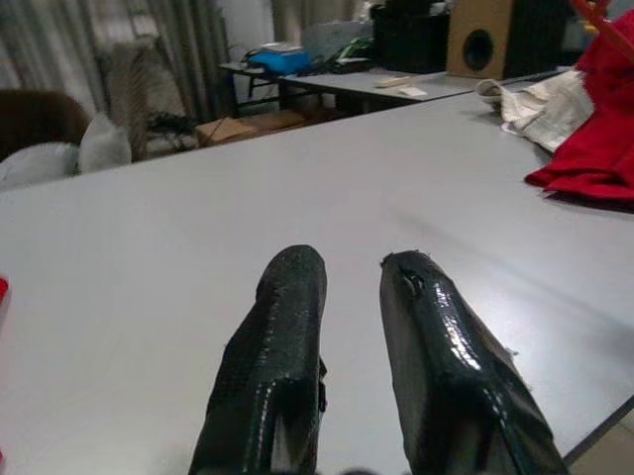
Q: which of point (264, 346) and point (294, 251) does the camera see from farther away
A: Point (294, 251)
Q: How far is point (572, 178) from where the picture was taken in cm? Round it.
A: 46 cm
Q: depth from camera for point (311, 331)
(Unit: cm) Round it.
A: 7 cm
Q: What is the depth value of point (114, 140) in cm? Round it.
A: 117 cm
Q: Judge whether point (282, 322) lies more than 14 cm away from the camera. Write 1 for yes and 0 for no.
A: 0
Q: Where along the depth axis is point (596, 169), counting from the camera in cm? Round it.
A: 46 cm
